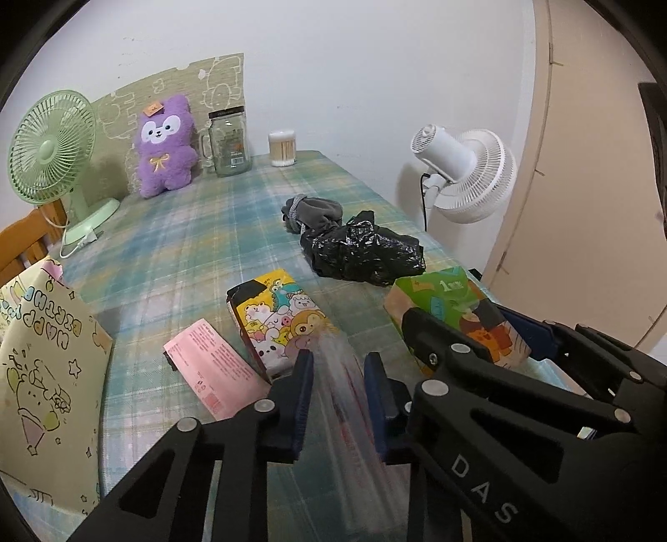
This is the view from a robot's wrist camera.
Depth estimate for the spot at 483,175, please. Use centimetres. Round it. 50 cm, roughly.
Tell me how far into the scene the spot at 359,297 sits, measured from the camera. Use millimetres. That's 202 mm.
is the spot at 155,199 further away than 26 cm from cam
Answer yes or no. yes
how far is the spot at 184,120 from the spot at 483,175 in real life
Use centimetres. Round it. ~68 cm
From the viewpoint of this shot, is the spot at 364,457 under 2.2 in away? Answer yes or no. no
